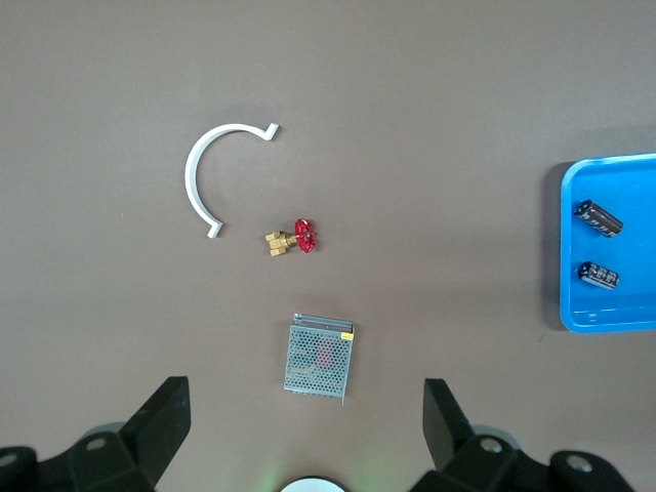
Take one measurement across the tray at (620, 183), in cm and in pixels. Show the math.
True size ≈ 26.3 cm
Edge pixels: (607, 157), (607, 331)
Size in the image = 331 − 157 = 174 px
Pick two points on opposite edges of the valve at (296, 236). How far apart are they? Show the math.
True size ≈ 7.2 cm
Edge pixels: (269, 245), (314, 232)
Size in the image = √((314 − 269)² + (245 − 232)²) = 47 px
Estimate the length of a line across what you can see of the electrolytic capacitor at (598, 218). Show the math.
True size ≈ 7.1 cm
Edge pixels: (579, 205), (618, 233)
Size in the image = √((618 − 579)² + (233 − 205)²) = 48 px
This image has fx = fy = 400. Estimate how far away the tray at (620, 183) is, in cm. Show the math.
Distance from the camera = focal length × true size / size in the image = 400 × 26.3 / 174 = 60.5 cm
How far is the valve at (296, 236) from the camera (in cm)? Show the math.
Distance from the camera = focal length × true size / size in the image = 400 × 7.2 / 47 = 61.3 cm
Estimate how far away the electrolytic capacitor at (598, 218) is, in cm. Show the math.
Distance from the camera = focal length × true size / size in the image = 400 × 7.1 / 48 = 59.2 cm
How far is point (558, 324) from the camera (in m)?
0.637
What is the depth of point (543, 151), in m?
0.594
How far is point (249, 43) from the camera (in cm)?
58.8
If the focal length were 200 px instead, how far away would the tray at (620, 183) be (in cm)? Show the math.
Distance from the camera = focal length × true size / size in the image = 200 × 26.3 / 174 = 30.2 cm
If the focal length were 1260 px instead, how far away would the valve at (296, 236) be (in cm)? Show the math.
Distance from the camera = focal length × true size / size in the image = 1260 × 7.2 / 47 = 193.0 cm
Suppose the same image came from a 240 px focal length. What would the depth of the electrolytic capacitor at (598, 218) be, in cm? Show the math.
Distance from the camera = focal length × true size / size in the image = 240 × 7.1 / 48 = 35.5 cm
